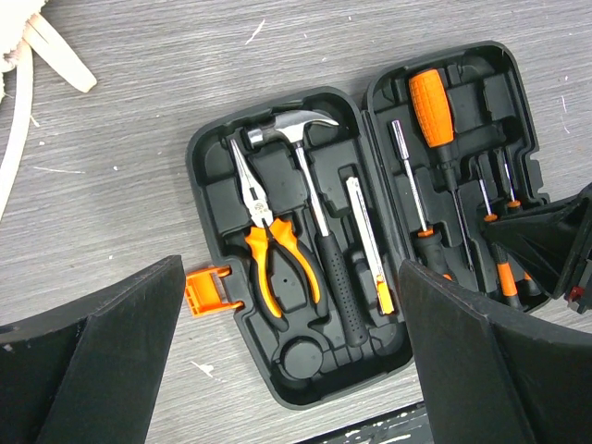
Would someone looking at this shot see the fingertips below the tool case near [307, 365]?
No
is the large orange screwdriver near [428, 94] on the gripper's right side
Yes
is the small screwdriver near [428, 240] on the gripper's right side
Yes
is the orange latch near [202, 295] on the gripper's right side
No
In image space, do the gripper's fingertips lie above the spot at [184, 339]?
Yes
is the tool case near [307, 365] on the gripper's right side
Yes
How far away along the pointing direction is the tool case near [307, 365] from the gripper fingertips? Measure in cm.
About 2.4 centimetres
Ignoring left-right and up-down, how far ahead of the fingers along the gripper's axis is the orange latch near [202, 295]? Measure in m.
About 0.066 metres
